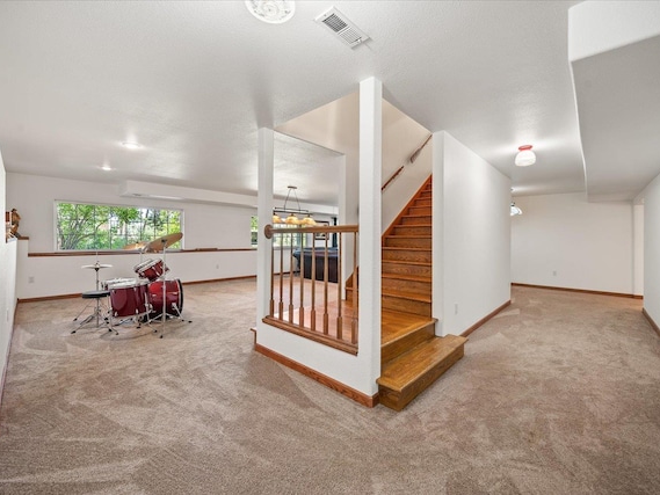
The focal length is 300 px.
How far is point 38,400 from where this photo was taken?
2.04 meters

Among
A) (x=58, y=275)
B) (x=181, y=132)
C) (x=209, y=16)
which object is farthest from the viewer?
(x=58, y=275)

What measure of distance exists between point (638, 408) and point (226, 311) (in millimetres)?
4607

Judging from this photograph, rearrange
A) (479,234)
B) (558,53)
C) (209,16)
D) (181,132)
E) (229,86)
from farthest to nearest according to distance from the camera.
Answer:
(479,234)
(181,132)
(229,86)
(558,53)
(209,16)

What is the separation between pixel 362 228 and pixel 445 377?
1495 millimetres

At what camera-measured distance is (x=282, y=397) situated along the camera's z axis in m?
2.14

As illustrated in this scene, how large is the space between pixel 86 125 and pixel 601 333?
20.5ft

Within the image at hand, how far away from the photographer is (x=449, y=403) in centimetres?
210

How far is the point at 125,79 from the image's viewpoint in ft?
6.67

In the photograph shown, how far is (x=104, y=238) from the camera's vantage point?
608cm

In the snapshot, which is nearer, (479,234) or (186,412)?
(186,412)

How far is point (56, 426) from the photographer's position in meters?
1.77

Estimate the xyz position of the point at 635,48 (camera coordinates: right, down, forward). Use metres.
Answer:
(1.19, -0.78, 1.18)

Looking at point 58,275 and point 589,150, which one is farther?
point 58,275

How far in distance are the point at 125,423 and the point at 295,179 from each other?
14.8 feet

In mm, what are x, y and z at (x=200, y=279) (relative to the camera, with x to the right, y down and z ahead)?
(-3286, 821, 7391)

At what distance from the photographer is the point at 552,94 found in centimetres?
222

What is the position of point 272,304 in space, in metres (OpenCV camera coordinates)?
(-0.59, 0.57, 2.97)

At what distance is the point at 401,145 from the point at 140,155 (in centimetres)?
368

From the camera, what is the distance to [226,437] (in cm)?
170

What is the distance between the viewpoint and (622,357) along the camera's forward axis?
296cm

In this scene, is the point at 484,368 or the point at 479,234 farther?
the point at 479,234

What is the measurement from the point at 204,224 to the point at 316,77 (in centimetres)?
645
